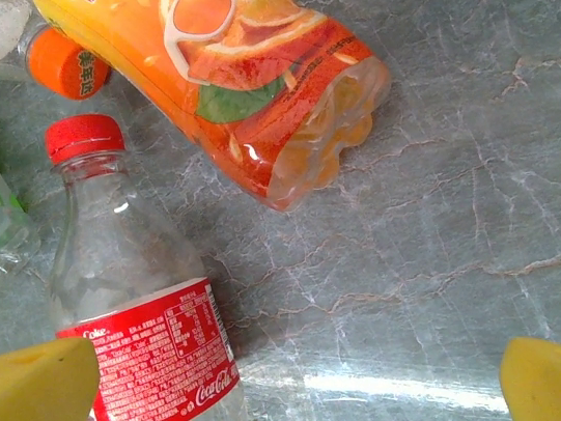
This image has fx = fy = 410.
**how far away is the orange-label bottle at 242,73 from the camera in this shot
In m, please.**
That's 0.114 m.

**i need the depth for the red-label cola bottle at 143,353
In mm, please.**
About 146 mm from the camera.

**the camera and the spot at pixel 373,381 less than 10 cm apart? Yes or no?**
no

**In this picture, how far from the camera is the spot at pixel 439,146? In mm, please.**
Estimated at 150 mm.

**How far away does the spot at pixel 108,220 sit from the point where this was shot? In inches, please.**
Estimated at 6.5 in.

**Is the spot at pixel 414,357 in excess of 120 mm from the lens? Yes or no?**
yes

